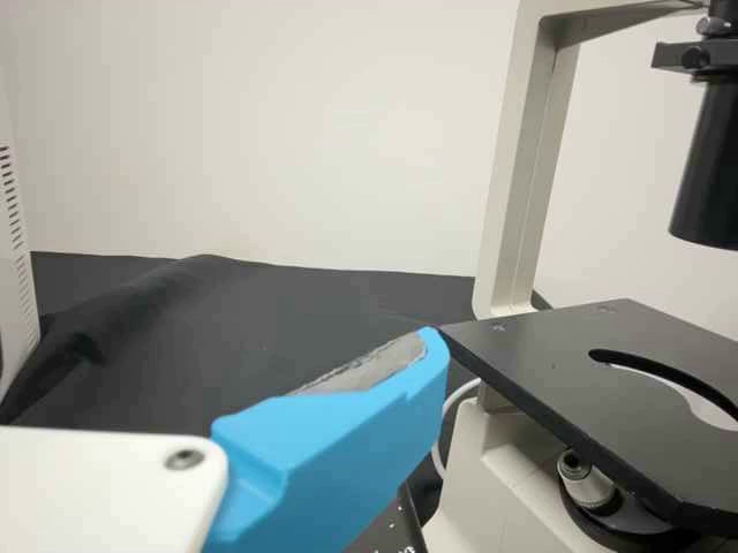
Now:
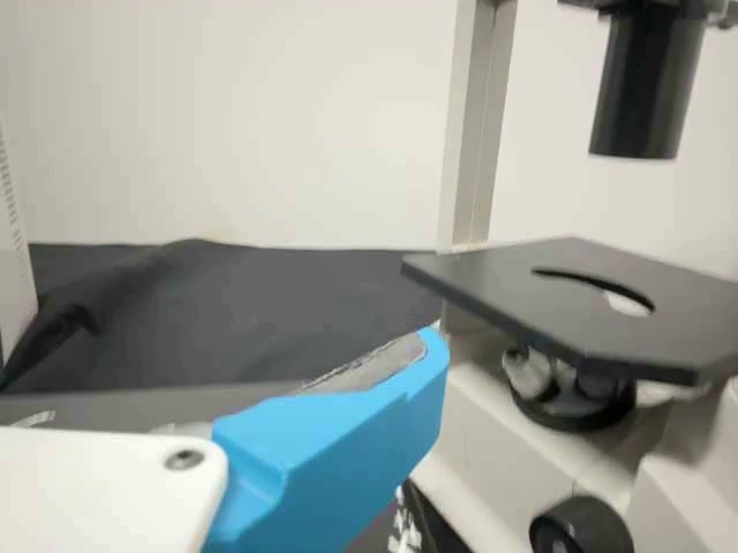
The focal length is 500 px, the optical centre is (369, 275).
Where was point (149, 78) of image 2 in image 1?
[167, 89]
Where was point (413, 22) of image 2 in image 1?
[442, 41]
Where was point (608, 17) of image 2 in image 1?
[702, 84]
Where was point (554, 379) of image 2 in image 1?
[617, 491]
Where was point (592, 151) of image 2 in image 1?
[674, 232]
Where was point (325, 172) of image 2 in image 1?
[344, 191]
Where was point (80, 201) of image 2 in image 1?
[92, 210]
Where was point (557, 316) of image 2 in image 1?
[633, 433]
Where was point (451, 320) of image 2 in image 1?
[489, 401]
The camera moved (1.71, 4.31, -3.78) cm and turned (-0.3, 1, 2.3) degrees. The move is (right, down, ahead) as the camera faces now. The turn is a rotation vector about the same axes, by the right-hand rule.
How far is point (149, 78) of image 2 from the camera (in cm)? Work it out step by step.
Match in image 1: (167, 89)
Lens distortion: small
Without the rotation = (167, 89) rotated by (0.3, -1, -2.3) degrees = (149, 93)
Shift in y = 93 - 78 = 15 px
Pixels from centre = 93 - 275 = -182 px
Depth = (focal length × move down - pixels from centre × move ahead) / shift = (500 × 4.31 - (-182) × (-3.78)) / 15 = (2155 - 687.96) / 15 = 1467.04 / 15 = 97.8 cm
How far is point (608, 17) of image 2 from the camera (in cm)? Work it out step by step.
Match in image 1: (702, 84)
Lens distortion: small
Without the rotation = (702, 84) rotated by (0.3, -1, -2.3) degrees = (682, 70)
Shift in x = 682 - 608 = 74 px
Pixels from centre = 682 - 369 = 313 px
Depth = (focal length × move right - pixels from centre × move ahead) / shift = (500 × 1.71 - 313 × (-3.78)) / 74 = (855 - (-1183.14)) / 74 = 2038.14 / 74 = 27.5 cm
